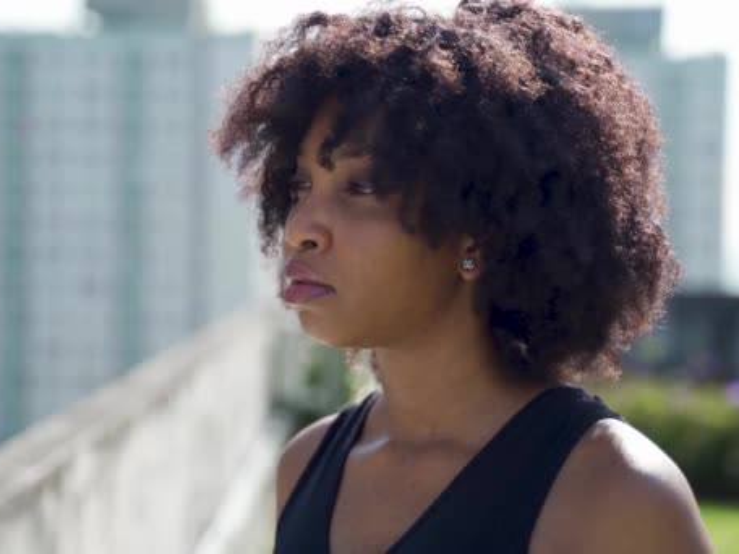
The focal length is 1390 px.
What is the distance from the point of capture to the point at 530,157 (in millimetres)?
1899

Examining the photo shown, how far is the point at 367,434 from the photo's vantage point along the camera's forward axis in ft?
7.13

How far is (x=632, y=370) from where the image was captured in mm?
10651

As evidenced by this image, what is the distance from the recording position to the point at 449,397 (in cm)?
201

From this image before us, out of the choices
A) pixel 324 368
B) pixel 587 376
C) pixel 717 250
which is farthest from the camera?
pixel 717 250

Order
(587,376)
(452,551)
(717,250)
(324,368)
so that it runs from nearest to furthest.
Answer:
(452,551), (587,376), (324,368), (717,250)

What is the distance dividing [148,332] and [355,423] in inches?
914

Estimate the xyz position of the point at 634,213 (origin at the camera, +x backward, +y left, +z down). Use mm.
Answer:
(-1988, -378, -91)

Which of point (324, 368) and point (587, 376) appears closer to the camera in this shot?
point (587, 376)

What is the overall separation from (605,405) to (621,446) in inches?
5.6

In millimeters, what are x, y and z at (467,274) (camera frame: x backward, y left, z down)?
(-1973, -139, -3)

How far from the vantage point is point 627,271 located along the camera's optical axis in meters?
1.98

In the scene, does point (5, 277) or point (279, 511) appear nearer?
point (279, 511)

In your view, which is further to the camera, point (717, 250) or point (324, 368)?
point (717, 250)

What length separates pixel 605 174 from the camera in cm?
193

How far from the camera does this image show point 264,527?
23.0 feet

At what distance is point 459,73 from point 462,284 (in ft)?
0.99

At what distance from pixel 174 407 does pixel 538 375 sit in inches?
145

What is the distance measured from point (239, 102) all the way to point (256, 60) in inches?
2.9

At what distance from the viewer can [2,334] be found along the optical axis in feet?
72.1

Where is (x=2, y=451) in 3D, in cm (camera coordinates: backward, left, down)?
(-394, 105, 50)

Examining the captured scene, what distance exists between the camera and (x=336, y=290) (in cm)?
193

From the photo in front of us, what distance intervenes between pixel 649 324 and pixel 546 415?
32 cm
